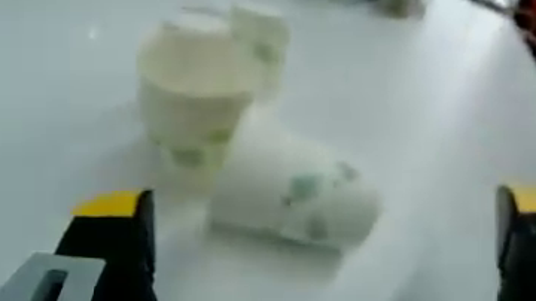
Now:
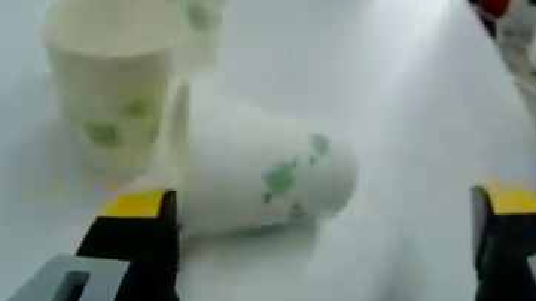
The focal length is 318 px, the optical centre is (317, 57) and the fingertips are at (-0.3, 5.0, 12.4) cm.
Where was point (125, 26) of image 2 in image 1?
[205, 66]
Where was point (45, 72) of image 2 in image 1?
[128, 101]
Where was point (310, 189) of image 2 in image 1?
[333, 216]
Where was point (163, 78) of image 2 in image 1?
[240, 112]
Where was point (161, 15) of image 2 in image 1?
[236, 58]
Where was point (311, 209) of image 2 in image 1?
[335, 236]
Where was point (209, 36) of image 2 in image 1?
[272, 71]
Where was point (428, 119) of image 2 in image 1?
[470, 149]
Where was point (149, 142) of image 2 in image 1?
[220, 163]
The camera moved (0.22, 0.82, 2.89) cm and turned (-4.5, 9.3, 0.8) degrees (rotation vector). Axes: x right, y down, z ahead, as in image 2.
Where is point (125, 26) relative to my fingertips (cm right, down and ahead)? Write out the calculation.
Match in image 1: (205, 66)
Lens distortion: too large to triangulate
Estimated depth ≈ 13.2 cm
Right of the camera ≈ -9.2 cm
Down from the camera ≈ -1.5 cm
Offset = (right, down, depth) − fingertips = (-9.2, -1.5, 13.2) − (-0.3, 5.0, 12.4) = (-8.9, -6.5, 0.8) cm
If I closed now, would that point be between the fingertips? no
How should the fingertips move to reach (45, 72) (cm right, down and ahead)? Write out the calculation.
Match in image 1: (128, 101)
Lens distortion: large, but it has little effect on this depth
Corrected for the turn = (128, 101) rotated by (4.5, -9.3, -0.8) degrees = (53, 83)
Disparity in y = 83 − 72 = 11 px
Pixels from centre = 83 − 57 = 26 px
Depth = (focal length × move down − pixels from centre × move ahead) / disparity = (318 × 0.82 − 26 × 2.89) / 11 = (260.76 − 75.14) / 11 = 185.62 / 11 = 16.9 cm
Right of the camera ≈ -20.0 cm
Down from the camera ≈ 1.1 cm
Offset = (right, down, depth) − fingertips = (-20.0, 1.1, 16.9) − (-0.3, 5.0, 12.4) = (-19.7, -3.9, 4.5) cm
If I closed now, would that point be between the fingertips? no
